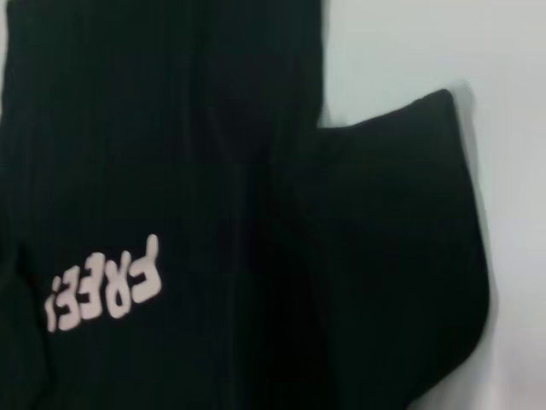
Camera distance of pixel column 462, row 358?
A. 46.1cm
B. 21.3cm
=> B.
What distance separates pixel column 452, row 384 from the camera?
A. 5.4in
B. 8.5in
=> B.
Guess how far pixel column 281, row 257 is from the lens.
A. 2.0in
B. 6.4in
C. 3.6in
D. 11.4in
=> D.
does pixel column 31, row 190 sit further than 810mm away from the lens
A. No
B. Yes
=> A.
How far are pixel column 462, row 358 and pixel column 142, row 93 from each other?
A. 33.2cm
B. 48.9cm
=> A.
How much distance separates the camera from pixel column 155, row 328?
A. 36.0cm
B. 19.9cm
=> A.
